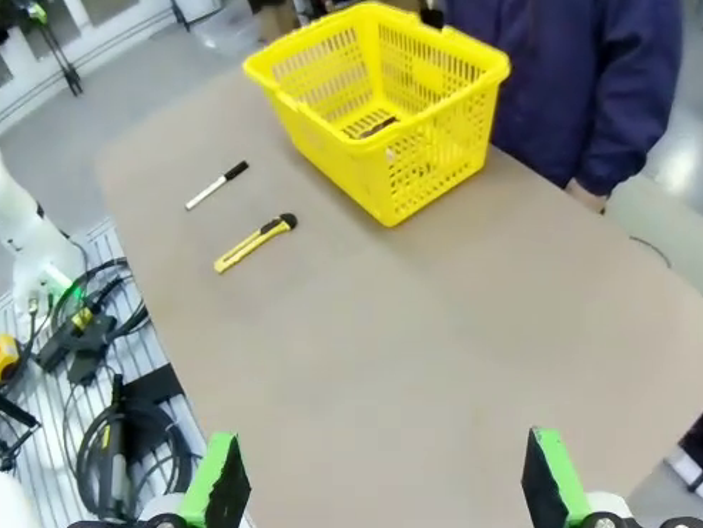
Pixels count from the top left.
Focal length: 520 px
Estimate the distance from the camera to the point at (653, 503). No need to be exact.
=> 0.99 metres
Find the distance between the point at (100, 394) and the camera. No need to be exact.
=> 0.77 metres
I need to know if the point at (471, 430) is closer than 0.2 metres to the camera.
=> no
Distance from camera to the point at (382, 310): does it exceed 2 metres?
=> no
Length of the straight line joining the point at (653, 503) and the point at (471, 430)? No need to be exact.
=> 0.82 metres
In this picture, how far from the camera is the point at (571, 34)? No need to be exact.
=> 0.57 metres
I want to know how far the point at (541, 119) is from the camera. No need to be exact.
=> 0.68 metres
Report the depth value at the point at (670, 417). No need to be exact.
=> 0.46 metres
